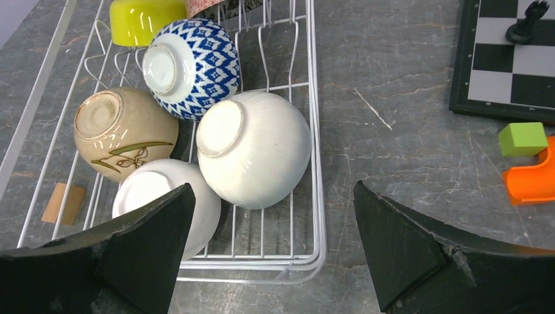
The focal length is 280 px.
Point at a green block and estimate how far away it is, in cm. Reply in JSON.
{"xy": [523, 139], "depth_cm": 25.2}
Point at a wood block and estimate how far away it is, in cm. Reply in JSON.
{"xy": [78, 191], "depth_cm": 36.8}
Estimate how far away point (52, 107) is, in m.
0.462
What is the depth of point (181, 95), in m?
0.289
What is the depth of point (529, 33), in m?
0.281
